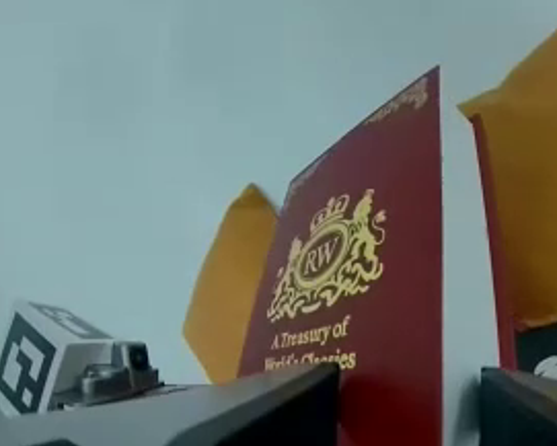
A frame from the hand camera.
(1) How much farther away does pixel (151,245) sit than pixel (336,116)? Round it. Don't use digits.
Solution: Ten inches
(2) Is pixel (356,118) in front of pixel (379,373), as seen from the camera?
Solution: No
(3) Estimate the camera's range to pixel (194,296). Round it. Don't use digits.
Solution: Twenty-seven inches
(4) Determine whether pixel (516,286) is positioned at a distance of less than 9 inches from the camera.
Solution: No
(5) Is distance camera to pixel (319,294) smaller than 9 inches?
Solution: Yes
